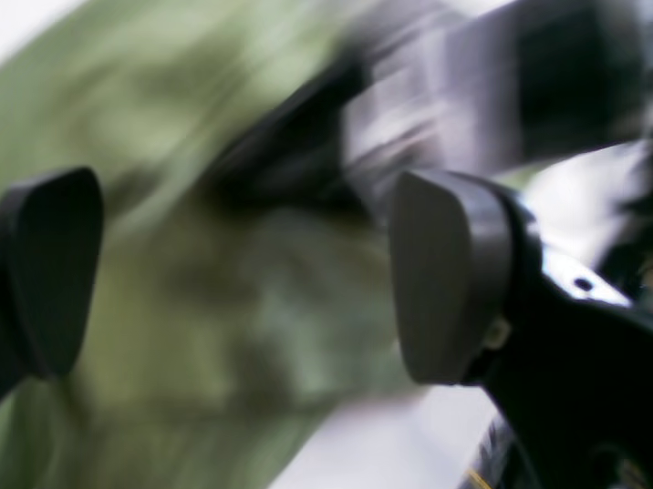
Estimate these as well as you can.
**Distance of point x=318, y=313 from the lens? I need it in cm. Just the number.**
23.6

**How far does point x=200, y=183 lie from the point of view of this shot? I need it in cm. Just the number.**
22.8

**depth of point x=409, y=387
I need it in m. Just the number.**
0.245

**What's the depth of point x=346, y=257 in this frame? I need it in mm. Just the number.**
246

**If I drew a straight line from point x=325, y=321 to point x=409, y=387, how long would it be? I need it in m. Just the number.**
0.052

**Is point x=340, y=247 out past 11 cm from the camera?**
yes

